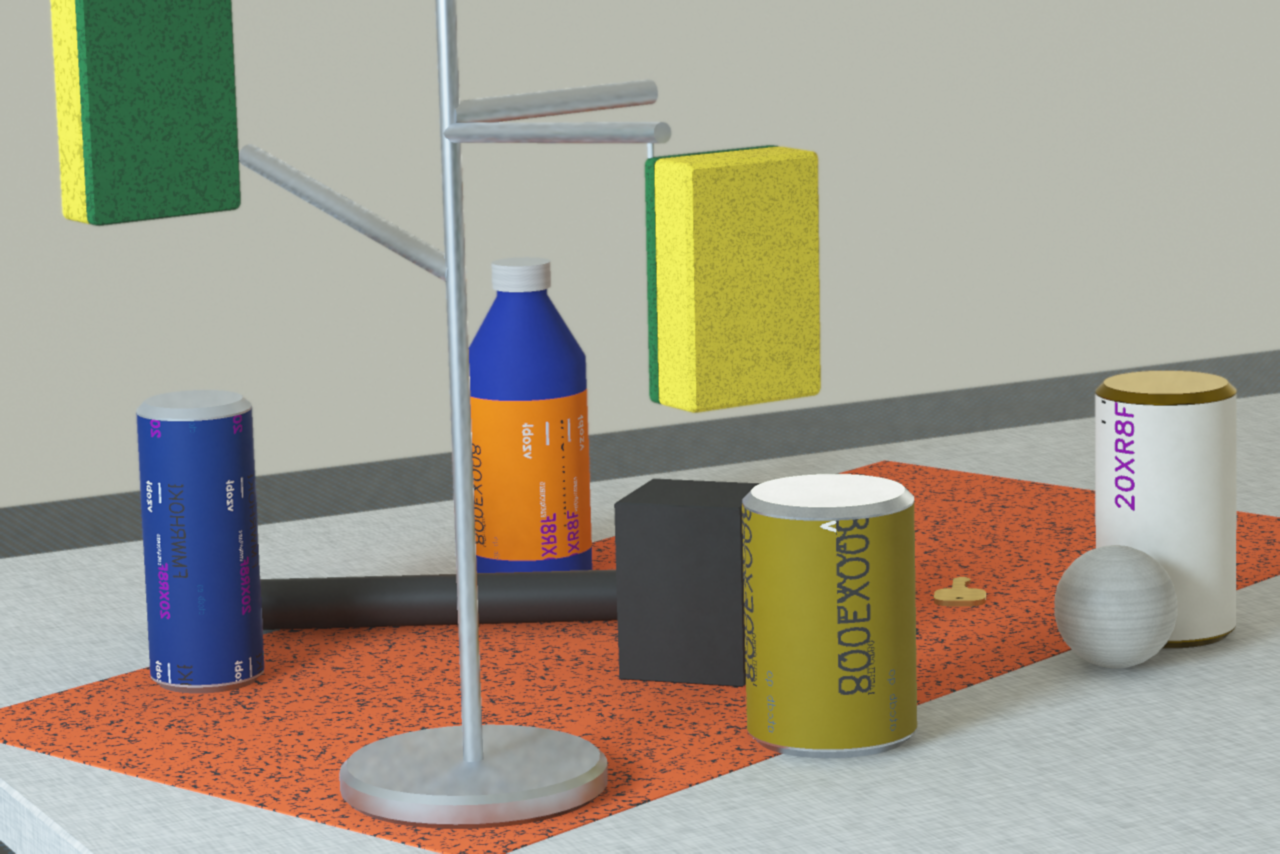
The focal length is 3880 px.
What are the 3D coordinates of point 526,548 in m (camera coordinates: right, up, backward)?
(-0.058, -0.062, -1.970)

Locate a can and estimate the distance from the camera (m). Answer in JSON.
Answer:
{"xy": [830, 615], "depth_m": 1.643}

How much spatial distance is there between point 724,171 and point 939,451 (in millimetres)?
868

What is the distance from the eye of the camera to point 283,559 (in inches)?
81.02

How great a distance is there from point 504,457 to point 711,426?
4982mm

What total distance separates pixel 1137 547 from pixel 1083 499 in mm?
331

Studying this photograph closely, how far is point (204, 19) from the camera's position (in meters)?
1.472

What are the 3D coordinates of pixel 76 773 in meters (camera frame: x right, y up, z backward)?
(-0.242, -0.149, -1.671)

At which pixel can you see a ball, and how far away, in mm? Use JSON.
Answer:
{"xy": [1115, 606], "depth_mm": 1765}

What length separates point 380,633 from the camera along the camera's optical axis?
6.210 feet

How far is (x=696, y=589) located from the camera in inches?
69.83

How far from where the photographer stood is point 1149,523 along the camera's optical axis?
71.26 inches

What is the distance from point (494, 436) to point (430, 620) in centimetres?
11.6

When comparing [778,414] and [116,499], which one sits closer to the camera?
[116,499]

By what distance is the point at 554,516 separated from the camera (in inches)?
77.54

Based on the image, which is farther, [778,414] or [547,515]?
[778,414]

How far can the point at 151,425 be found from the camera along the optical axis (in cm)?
176.9

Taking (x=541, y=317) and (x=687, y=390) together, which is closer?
(x=687, y=390)

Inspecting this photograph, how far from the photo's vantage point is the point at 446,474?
21.635 ft
